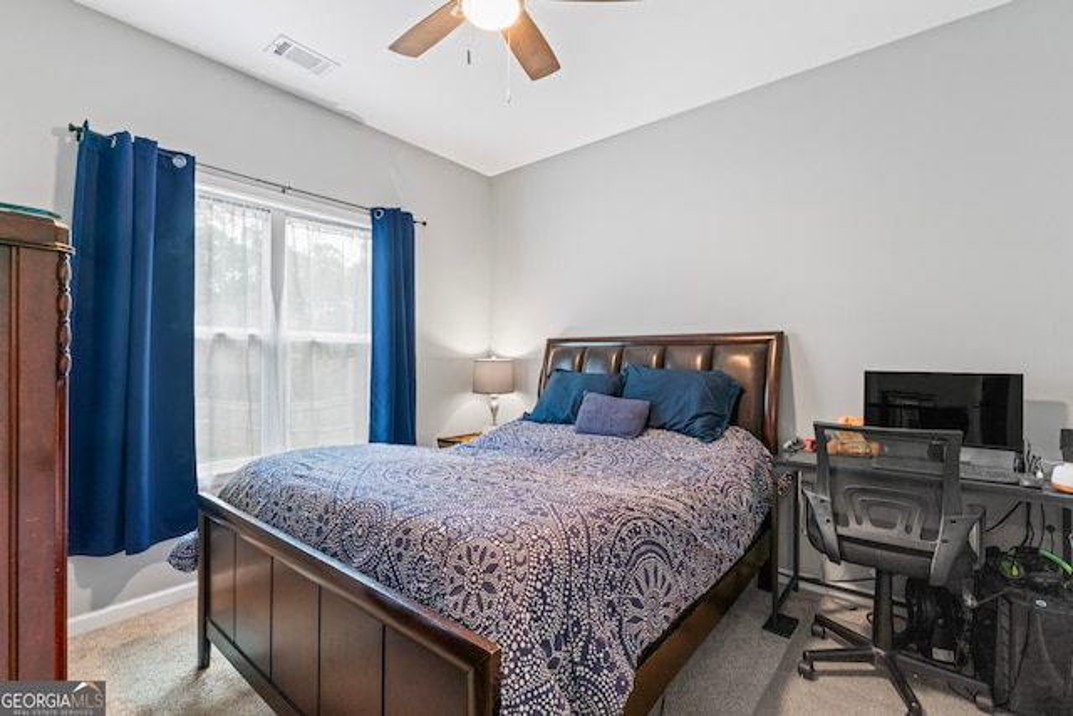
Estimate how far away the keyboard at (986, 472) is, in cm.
193.6
